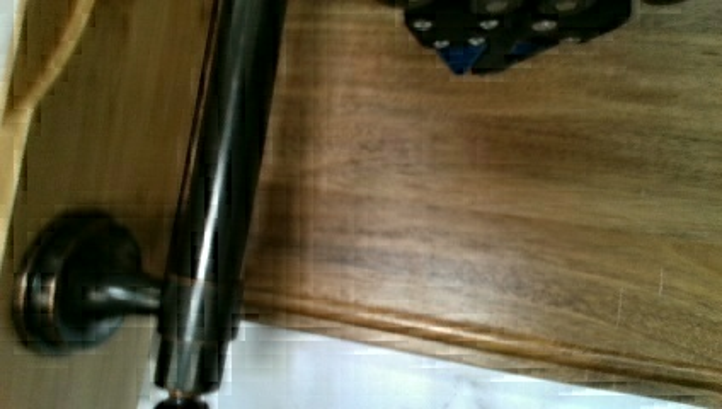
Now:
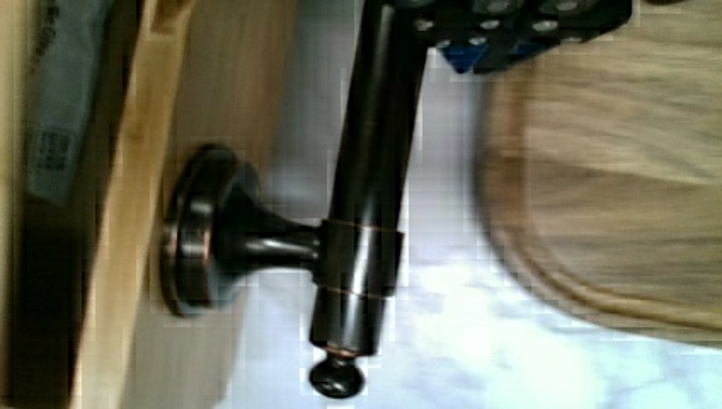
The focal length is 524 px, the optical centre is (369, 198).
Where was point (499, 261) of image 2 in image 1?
hidden
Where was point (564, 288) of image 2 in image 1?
hidden
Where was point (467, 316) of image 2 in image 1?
hidden
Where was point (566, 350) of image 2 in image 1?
hidden
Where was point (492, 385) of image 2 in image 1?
hidden
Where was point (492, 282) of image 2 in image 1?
hidden
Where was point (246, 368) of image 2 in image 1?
out of view
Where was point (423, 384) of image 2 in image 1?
out of view
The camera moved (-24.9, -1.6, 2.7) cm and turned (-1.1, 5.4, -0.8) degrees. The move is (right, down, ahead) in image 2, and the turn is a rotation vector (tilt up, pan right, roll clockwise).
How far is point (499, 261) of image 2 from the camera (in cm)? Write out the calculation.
Same point in image 1: hidden, so can't triangulate
Depth by eye ≈ 23.1 cm
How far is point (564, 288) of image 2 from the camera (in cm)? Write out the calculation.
Same point in image 1: hidden, so can't triangulate
Depth by eye ≈ 21.6 cm
